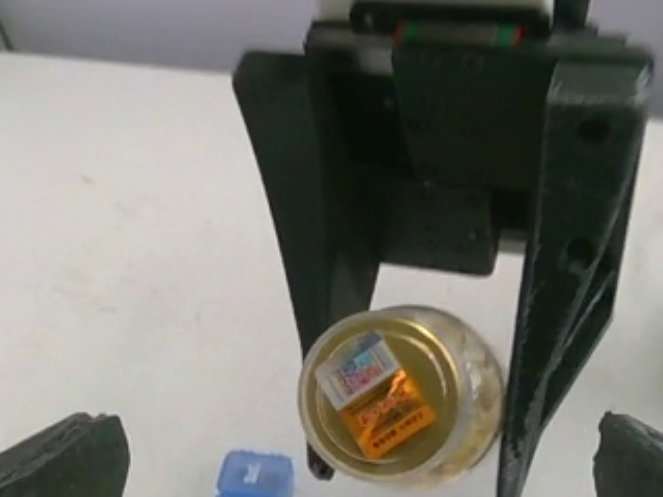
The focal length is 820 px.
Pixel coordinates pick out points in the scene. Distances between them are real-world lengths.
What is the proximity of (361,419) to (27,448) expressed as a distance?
0.083 m

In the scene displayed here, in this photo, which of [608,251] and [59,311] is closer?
[608,251]

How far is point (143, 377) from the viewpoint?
0.531m

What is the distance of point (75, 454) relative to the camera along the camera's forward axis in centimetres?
12.6

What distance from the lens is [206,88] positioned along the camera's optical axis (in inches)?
29.93

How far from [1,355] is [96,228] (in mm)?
128

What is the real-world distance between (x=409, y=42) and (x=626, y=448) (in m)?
0.114

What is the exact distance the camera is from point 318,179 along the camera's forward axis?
217 mm

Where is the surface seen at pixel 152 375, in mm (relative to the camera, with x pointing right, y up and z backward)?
(-118, -84, -532)

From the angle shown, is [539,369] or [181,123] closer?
[539,369]

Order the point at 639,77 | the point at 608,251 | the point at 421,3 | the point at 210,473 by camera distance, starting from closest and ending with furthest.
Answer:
the point at 639,77 → the point at 421,3 → the point at 608,251 → the point at 210,473

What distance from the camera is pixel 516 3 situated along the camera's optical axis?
19.8 centimetres

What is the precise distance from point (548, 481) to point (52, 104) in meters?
0.557

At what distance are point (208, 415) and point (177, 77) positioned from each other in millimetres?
381

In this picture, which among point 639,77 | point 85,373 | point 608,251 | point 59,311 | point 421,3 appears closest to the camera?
point 639,77

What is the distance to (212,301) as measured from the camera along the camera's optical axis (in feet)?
1.884

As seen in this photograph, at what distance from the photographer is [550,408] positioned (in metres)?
0.233

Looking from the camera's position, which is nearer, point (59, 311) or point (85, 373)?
point (85, 373)

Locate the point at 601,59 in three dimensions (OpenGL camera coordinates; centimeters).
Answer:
(6.1, 4.2, -18.5)

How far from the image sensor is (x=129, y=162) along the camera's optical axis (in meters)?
0.694

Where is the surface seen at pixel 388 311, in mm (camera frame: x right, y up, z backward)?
(14, -15, -193)

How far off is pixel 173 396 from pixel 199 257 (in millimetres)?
124

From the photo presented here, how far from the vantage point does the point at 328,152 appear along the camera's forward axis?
0.220 meters
